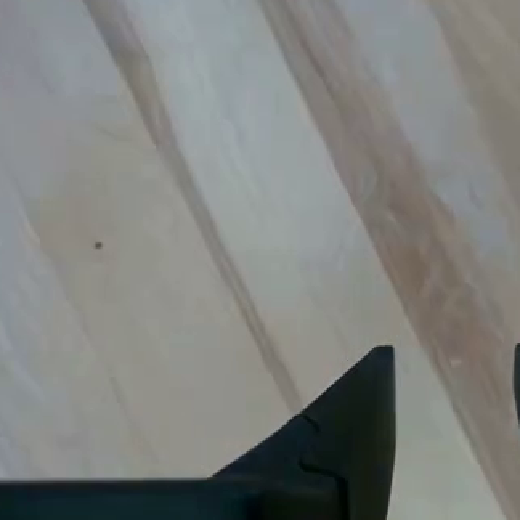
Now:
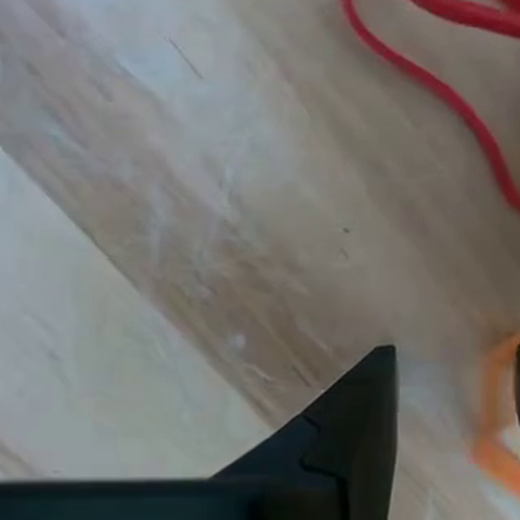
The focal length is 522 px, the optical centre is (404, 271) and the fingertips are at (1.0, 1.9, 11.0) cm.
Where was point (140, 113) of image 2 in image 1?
[439, 221]
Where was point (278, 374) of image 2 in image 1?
[474, 389]
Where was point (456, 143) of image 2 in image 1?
out of view
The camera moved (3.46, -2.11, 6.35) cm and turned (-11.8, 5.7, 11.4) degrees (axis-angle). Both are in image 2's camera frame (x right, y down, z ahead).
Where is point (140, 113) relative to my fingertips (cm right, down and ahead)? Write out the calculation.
Same point in image 1: (439, 221)
Lens distortion: small
Corrected for the turn = (439, 221) rotated by (11.8, -5.7, -11.4) degrees = (366, 108)
Shift in x = 366 − 140 = 226 px
Pixels from centre = 366 − 404 = -38 px
Depth = (focal length × move right − pixels from centre × move ahead) ÷ shift = (522 × 3.46 − (-38) × 6.35) ÷ 226 = (1806.12 − (-241.3)) ÷ 226 = 2047.42 ÷ 226 = 9.1 cm
Right of the camera = (x − centre x) × depth ÷ focal length = (140 − 404) × 9.1 ÷ 522 = -4.6 cm
Down from the camera = (y − centre y) × depth ÷ focal length = (113 − 271) × 9.1 ÷ 522 = -2.8 cm
From the fingertips = (right, down, depth) − fingertips = (-4.6, -2.8, 9.1) − (1.0, 1.9, 11.0) = (-5.6, -4.7, -1.9) cm
If I closed now, would that point be between the fingertips? no
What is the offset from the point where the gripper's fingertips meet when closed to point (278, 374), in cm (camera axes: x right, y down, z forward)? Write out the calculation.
Same point in image 1: (474, 389)
Lens distortion: small
Corrected for the turn = (474, 389) rotated by (11.8, -5.7, -11.4) degrees = (432, 269)
Shift in x = 432 − 278 = 154 px
Pixels from centre = 432 − 404 = 28 px
Depth = (focal length × move right − pixels from centre × move ahead) ÷ shift = (522 × 3.46 − 28 × 6.35) ÷ 154 = (1806.12 − 177.8) ÷ 154 = 1628.32 ÷ 154 = 10.6 cm
Right of the camera = (x − centre x) × depth ÷ focal length = (278 − 404) × 10.6 ÷ 522 = -2.6 cm
Down from the camera = (y − centre y) × depth ÷ focal length = (374 − 271) × 10.6 ÷ 522 = 2.1 cm
From the fingertips = (right, down, depth) − fingertips = (-2.6, 2.1, 10.6) − (1.0, 1.9, 11.0) = (-3.6, 0.2, -0.4) cm
If I closed now, would that point be between the fingertips? maybe
